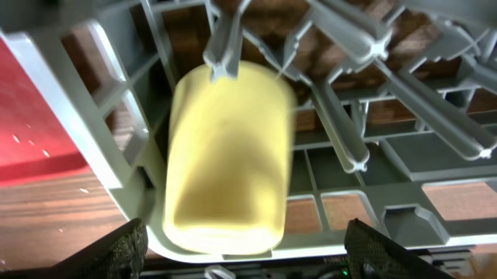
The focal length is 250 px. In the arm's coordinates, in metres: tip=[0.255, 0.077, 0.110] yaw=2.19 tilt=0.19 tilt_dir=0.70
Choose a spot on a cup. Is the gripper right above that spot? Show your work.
Cup: at (227, 155)
Where the gripper would land: (245, 201)
Offset right in the image ≈ -0.007 m
Offset up in the image ≈ 0.010 m
Image right, in the arm's axes = (cos(yaw), sin(yaw)) = (cos(2.19), sin(2.19)) = (-0.580, 0.814)
Image up, in the arm's axes = (-sin(yaw), cos(yaw)) = (-0.814, -0.580)
Move = offset right × image right + offset up × image up = -0.007 × (-0.580, 0.814) + 0.010 × (-0.814, -0.580) = (-0.004, -0.011) m
Goal = tip + move = (0.255, 0.077) + (-0.004, -0.011) = (0.251, 0.066) m
Length of the move = √((-0.004)² + (-0.011)²) = 0.012 m
Lined up (within 0.02 m)? 0.012 < 0.02, so yes
